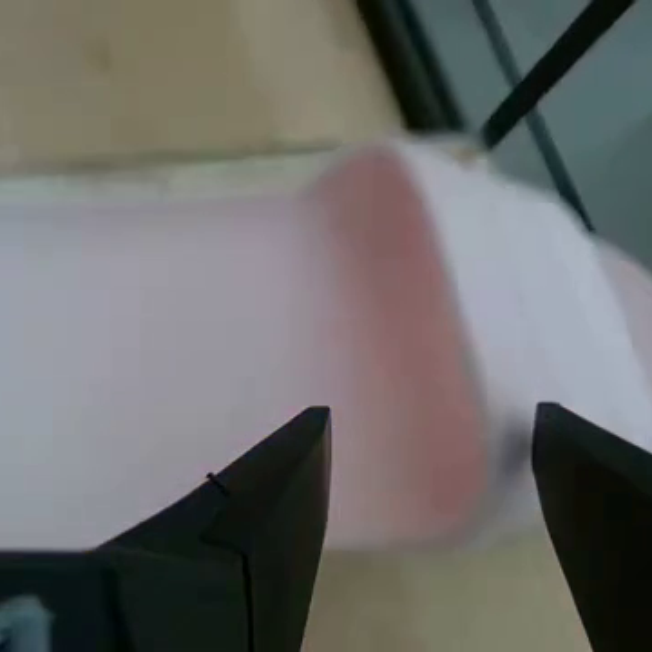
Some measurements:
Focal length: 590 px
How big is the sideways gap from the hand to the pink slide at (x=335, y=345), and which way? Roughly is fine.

left 0.02 meters

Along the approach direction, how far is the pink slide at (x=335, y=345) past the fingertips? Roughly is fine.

0.06 meters

